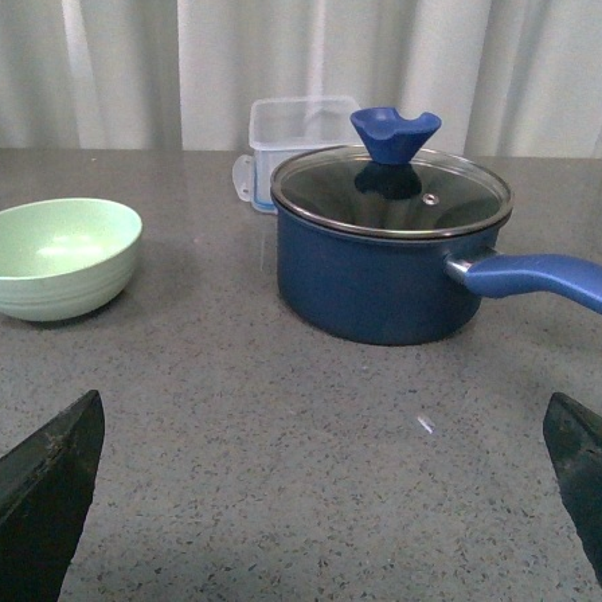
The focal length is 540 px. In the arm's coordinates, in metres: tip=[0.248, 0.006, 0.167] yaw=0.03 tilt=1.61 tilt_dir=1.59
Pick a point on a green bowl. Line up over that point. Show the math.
Green bowl: pixel (47, 257)
Going straight down, the gripper lands: below the image
Error right in the image ≈ -0.191 m
Error up in the image ≈ 0.315 m
Image right, in the arm's axes = (cos(yaw), sin(yaw)) = (cos(0.03), sin(0.03)) = (1.000, 0.030)
Image up, in the arm's axes = (-sin(yaw), cos(yaw)) = (-0.030, 1.000)
Move = error right · image right + error up · image up = -0.191 · (1.000, 0.030) + 0.315 · (-0.030, 1.000) = (-0.200, 0.309) m
New position = tip + move = (0.248, 0.006) + (-0.200, 0.309) = (0.048, 0.315) m
Distance to move = √((-0.200)² + 0.309²) = 0.368 m
Lined up before the move (within 0.02 m)? 0.368 ≥ 0.02, so no
